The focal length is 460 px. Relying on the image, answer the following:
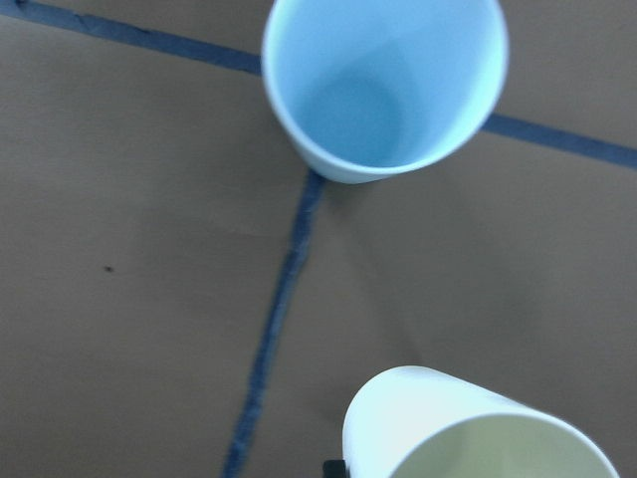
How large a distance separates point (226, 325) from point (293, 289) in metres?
0.04

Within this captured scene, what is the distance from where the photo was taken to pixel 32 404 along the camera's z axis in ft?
0.72

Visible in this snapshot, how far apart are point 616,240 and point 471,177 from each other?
8.2cm

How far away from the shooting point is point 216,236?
0.742ft

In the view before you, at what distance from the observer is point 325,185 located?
230 mm

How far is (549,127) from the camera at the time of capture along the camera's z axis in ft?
0.77

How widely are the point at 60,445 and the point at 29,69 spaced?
18.2cm

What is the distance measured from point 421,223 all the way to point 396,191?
0.02 meters

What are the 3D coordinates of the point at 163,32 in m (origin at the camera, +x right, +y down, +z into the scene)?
(-0.077, -0.104, 0.229)

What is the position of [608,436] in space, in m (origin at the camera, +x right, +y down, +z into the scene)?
(0.146, 0.098, 0.232)

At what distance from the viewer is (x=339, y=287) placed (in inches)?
8.98

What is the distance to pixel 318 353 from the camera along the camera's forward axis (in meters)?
0.23

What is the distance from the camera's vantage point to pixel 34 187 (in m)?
0.22

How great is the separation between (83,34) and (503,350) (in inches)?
10.24

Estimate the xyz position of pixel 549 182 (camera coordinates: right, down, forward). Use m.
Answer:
(0.117, -0.030, 0.235)

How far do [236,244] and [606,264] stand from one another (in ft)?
0.61

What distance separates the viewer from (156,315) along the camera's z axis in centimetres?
22.3

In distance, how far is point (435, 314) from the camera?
0.754ft
